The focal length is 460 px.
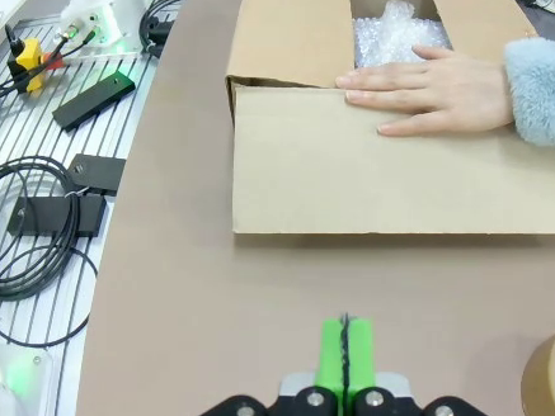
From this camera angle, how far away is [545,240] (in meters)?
0.408

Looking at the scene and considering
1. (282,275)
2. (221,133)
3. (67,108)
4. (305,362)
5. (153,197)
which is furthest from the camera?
(67,108)

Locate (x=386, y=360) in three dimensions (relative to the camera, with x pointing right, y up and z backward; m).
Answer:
(0.087, -0.124, -0.344)

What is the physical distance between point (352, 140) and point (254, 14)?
194 mm

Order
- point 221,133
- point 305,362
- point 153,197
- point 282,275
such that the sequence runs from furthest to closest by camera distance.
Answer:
point 221,133 > point 153,197 > point 282,275 > point 305,362

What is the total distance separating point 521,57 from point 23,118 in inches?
31.40

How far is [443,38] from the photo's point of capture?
0.498 meters

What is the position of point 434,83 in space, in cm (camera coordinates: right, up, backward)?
(13.4, 10.9, -36.5)

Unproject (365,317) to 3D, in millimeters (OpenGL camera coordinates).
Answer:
(73, -92, -367)

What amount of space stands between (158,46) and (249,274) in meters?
0.609

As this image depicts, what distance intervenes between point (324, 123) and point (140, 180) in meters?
0.205

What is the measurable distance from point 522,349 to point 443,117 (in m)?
0.215

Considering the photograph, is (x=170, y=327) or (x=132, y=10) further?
(x=132, y=10)

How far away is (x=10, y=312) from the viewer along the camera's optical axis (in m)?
0.522

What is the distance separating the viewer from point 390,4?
550mm

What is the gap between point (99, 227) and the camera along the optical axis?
59.6 centimetres

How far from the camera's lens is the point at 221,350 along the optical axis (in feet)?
1.156

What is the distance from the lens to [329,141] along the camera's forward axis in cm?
37.2

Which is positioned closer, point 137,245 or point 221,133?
point 137,245

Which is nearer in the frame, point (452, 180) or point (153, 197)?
point (452, 180)

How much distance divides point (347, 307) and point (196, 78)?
0.352m

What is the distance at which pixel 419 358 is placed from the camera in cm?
34.3

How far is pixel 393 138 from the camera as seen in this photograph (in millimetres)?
371
